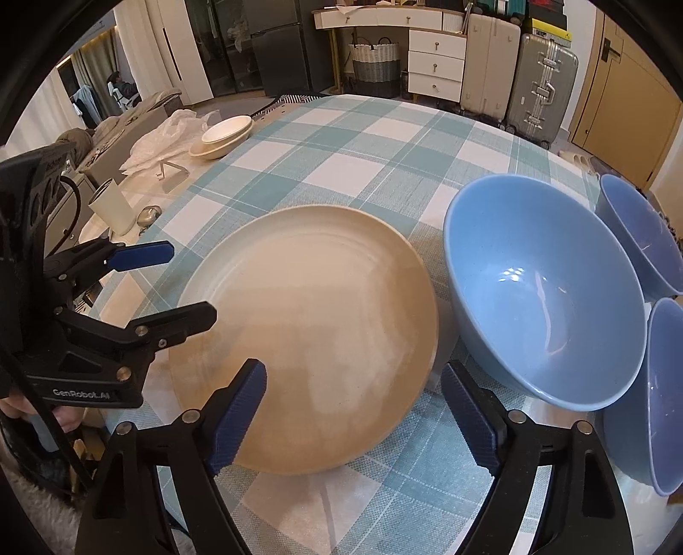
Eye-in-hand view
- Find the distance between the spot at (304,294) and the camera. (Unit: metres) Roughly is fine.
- I'd estimate 0.22m.
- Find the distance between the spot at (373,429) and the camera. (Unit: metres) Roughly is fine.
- I'd estimate 0.16m.
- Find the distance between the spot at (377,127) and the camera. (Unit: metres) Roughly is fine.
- I'd estimate 0.40m.
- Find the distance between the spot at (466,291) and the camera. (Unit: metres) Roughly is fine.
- I'd estimate 0.19m.
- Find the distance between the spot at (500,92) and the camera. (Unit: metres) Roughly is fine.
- I'd estimate 1.12m.
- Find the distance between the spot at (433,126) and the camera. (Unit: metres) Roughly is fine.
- I'd estimate 0.40m.
